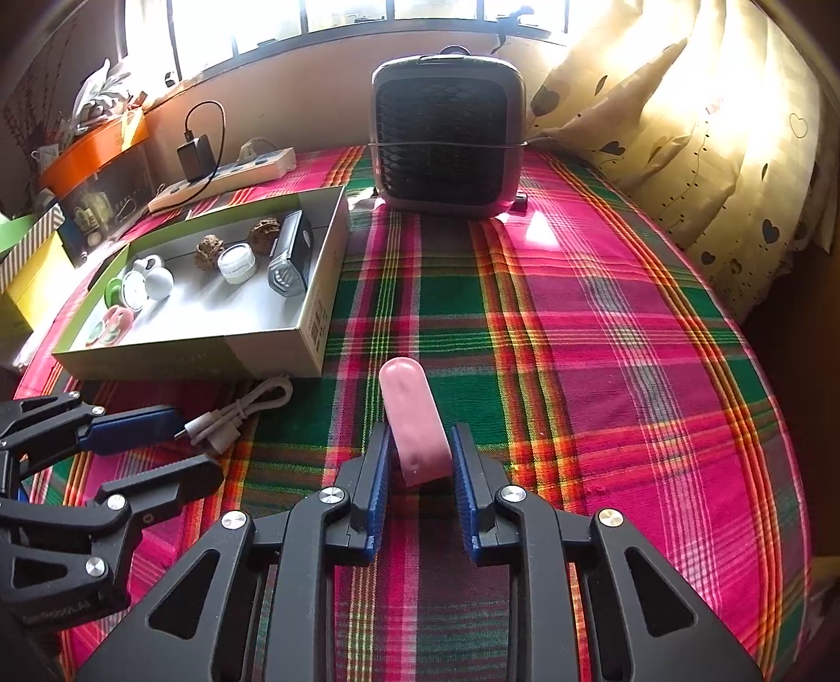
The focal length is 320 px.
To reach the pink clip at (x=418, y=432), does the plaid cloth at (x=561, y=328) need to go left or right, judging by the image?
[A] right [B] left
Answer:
[B]
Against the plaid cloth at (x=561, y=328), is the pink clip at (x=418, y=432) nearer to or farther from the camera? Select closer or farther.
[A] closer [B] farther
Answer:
[A]
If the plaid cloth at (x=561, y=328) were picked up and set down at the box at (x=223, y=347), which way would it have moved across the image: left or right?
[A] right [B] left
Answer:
[B]
